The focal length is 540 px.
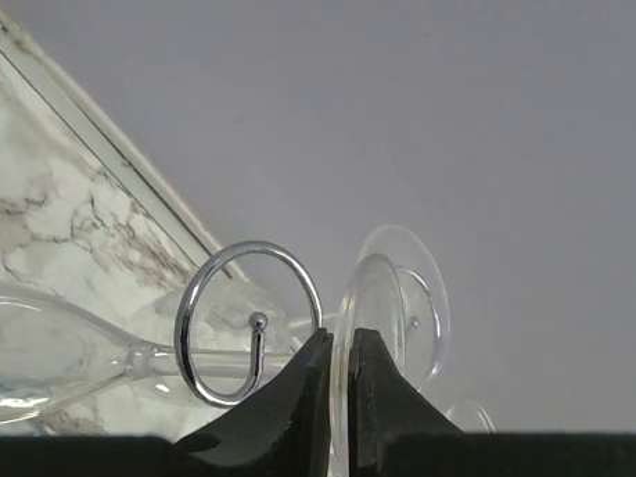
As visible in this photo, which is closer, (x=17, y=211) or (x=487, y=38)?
(x=487, y=38)

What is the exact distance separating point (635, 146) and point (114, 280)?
0.447 metres

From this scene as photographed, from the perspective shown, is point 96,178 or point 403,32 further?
point 96,178

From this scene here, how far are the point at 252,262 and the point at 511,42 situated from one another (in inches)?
14.48

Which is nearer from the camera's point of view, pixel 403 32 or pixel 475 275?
pixel 403 32

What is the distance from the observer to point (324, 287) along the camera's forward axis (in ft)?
2.034

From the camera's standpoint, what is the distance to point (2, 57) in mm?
466

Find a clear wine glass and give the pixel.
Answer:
(6, 355)

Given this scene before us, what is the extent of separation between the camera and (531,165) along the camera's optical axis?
42.2 centimetres

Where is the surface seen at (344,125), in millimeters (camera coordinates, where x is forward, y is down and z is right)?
(459, -93, 23)

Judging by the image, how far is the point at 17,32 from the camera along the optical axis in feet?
1.615

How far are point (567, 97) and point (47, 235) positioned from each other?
1.374 ft

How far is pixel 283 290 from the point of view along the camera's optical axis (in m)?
0.647

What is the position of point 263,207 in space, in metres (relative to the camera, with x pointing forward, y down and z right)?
(0.560, -0.031, -0.053)

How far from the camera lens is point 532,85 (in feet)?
1.242

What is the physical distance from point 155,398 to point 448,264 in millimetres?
308

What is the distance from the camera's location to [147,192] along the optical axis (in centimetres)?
55.7

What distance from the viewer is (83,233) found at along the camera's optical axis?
1.616 ft
